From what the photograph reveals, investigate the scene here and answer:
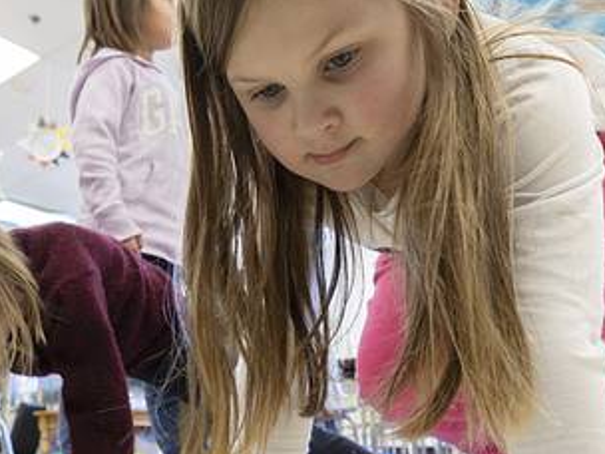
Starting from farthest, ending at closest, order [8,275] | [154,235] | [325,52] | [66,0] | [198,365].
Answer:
[66,0] > [154,235] > [8,275] > [198,365] > [325,52]

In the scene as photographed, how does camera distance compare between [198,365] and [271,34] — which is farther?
[198,365]

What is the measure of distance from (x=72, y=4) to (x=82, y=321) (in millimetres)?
2608

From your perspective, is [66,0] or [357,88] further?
[66,0]

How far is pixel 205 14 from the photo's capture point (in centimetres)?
52

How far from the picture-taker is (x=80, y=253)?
951mm

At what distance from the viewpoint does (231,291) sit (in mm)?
565

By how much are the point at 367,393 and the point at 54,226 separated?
1.63 feet

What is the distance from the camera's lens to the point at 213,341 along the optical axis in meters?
0.57

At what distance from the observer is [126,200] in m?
1.34

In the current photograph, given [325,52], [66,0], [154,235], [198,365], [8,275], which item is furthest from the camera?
[66,0]

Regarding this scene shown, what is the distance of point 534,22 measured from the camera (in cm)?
61

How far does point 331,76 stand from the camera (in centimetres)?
48

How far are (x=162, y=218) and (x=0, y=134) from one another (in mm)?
3257

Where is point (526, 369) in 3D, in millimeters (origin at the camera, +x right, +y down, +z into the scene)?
(119, 79, 421)

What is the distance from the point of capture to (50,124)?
3.58 metres

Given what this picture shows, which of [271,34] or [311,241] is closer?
[271,34]

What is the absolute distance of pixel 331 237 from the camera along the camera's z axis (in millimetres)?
598

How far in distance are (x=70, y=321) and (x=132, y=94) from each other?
609 millimetres

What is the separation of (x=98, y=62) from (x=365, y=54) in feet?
3.32

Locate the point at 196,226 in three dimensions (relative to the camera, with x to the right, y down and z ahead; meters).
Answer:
(-0.08, 0.00, 0.57)

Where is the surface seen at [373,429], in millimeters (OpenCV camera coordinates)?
(188, 570, 2082)

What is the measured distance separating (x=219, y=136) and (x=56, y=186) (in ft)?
15.6
